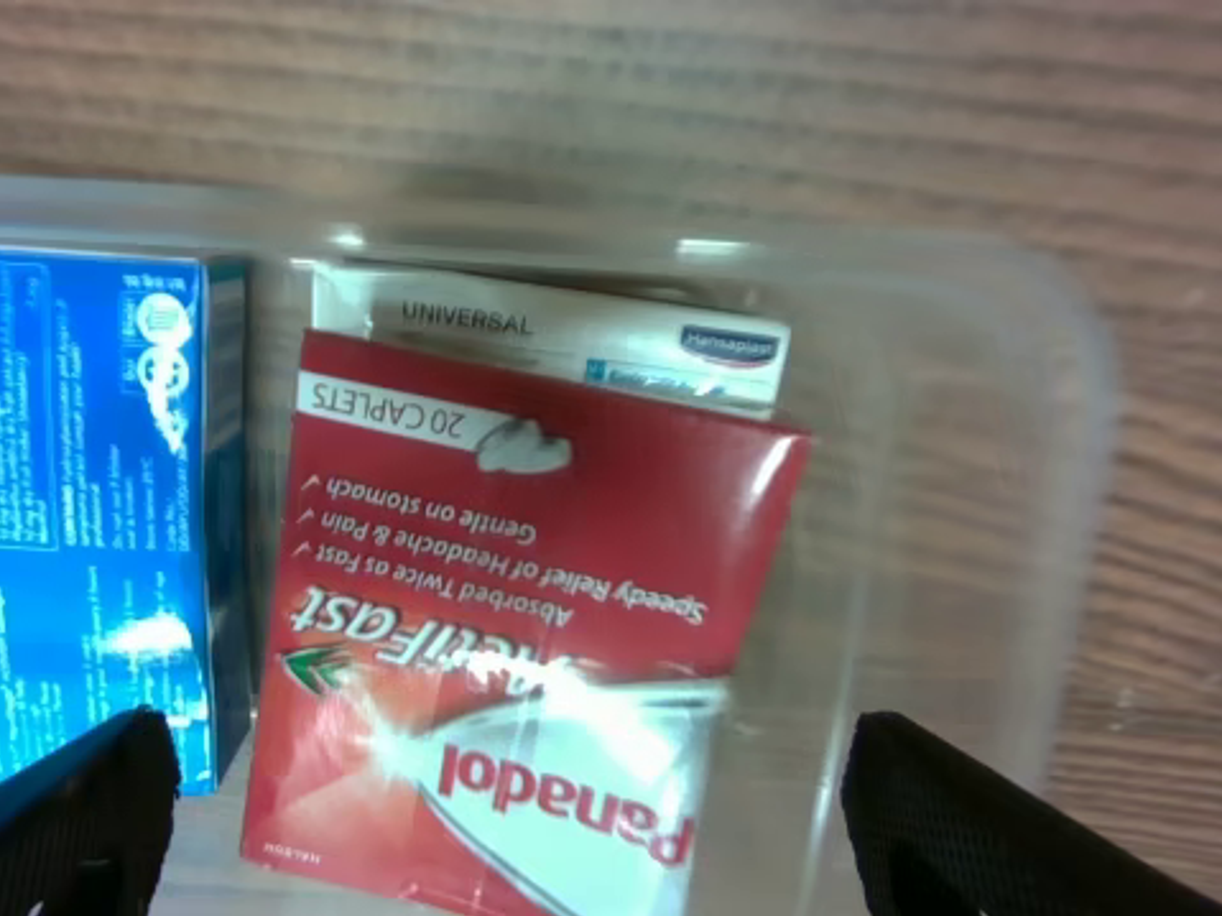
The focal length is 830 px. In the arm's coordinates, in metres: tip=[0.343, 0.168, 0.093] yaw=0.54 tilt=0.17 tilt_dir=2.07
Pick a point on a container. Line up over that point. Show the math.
Container: at (950, 386)
Spot straight below the gripper: (496, 668)
Error right in the picture ≈ 0.100 m
Error up in the picture ≈ 0.026 m
Picture right, in the arm's axes = (cos(yaw), sin(yaw)) = (cos(0.54), sin(0.54)) = (0.858, 0.514)
Picture up, in the arm's axes = (-sin(yaw), cos(yaw)) = (-0.514, 0.858)
Move = error right · picture right + error up · picture up = 0.100 · (0.858, 0.514) + 0.026 · (-0.514, 0.858) = (0.072, 0.074) m
Goal = tip + move = (0.343, 0.168) + (0.072, 0.074) = (0.415, 0.242) m
Length of the move = √(0.072² + 0.074²) = 0.103 m
Lined up already (within 0.02 m)? 0.103 ≥ 0.02, so no
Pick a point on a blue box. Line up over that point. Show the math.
Blue box: at (14, 386)
Spot straight below the gripper: (496, 668)
Error right in the picture ≈ -0.089 m
Error up in the picture ≈ 0.031 m
Picture right, in the arm's axes = (cos(yaw), sin(yaw)) = (cos(0.54), sin(0.54)) = (0.858, 0.514)
Picture up, in the arm's axes = (-sin(yaw), cos(yaw)) = (-0.514, 0.858)
Move = error right · picture right + error up · picture up = -0.089 · (0.858, 0.514) + 0.031 · (-0.514, 0.858) = (-0.092, -0.019) m
Goal = tip + move = (0.343, 0.168) + (-0.092, -0.019) = (0.251, 0.149) m
Length of the move = √((-0.092)² + (-0.019)²) = 0.094 m
Lined up already (within 0.02 m)? 0.094 ≥ 0.02, so no
